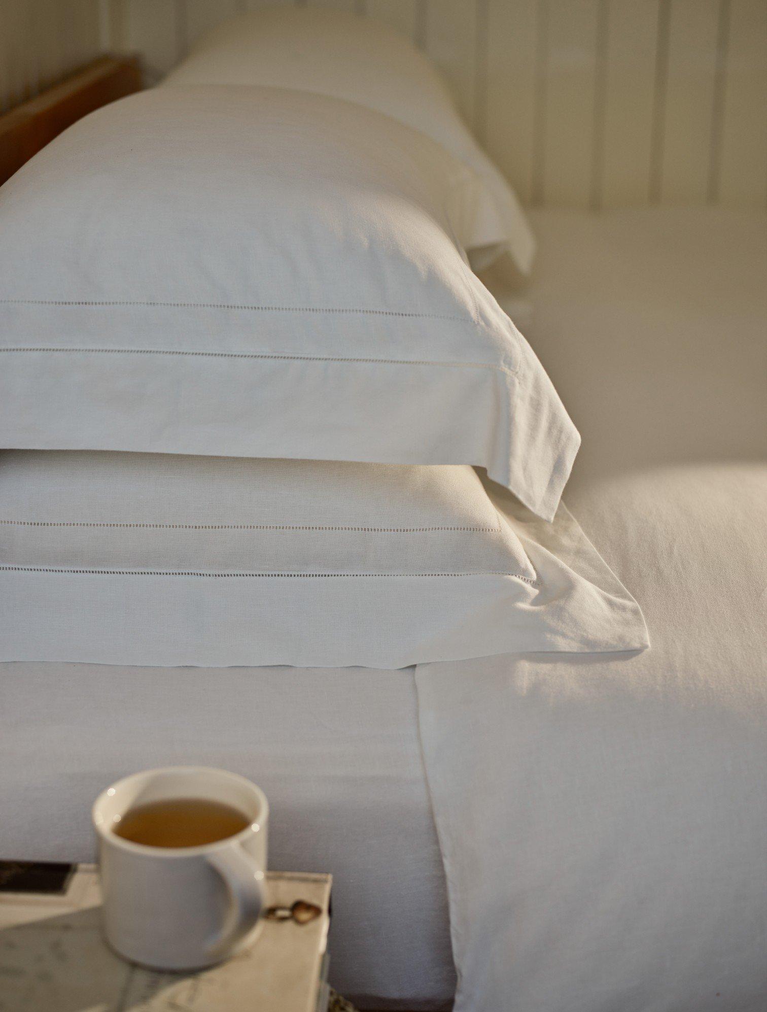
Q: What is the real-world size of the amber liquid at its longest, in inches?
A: 2.8
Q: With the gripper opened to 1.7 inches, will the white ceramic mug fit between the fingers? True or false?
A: False.
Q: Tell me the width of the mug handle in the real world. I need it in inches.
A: 0.7
